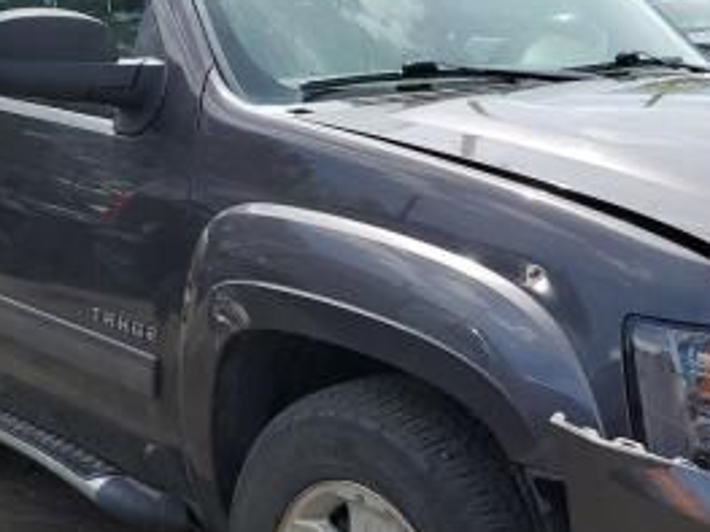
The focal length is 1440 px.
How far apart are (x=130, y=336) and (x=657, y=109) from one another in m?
1.28

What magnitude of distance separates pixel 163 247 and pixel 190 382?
0.30 m

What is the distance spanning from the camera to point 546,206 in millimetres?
2480

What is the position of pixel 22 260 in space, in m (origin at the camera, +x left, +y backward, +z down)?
(0.82, -3.62, -0.01)

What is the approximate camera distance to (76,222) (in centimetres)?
343

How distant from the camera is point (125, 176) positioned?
329 cm

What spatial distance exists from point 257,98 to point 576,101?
0.69 m

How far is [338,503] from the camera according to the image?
286cm

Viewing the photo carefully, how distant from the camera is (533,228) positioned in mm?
2463

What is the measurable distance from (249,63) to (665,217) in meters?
1.16

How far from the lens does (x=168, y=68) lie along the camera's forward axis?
10.6 feet

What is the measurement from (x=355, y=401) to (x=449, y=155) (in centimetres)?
50

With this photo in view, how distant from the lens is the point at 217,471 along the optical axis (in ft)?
10.4

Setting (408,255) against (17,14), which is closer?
(408,255)

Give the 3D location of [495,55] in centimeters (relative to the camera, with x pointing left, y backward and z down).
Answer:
(-35, -357, -52)

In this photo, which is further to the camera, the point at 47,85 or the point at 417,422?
the point at 47,85

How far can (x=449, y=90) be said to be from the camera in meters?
3.23

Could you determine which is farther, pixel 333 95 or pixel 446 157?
pixel 333 95

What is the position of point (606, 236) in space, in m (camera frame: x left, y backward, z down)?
(-0.42, -2.39, -0.05)

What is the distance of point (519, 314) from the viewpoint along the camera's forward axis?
7.94 ft

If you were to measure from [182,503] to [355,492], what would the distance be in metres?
0.72
